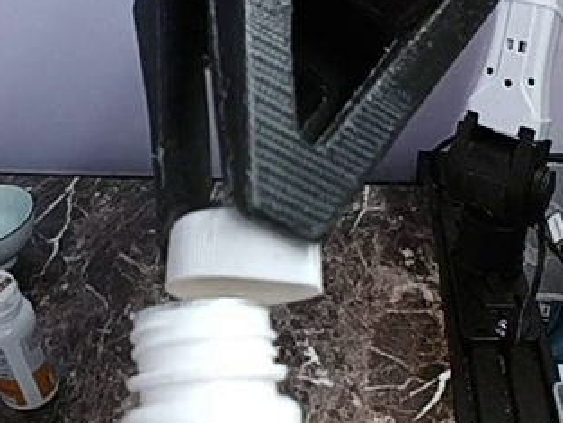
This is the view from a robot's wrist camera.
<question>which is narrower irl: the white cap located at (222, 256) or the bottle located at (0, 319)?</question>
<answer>white cap</answer>
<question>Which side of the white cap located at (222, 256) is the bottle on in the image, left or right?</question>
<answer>left</answer>
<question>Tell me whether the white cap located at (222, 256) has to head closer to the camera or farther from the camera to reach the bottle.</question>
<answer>farther</answer>
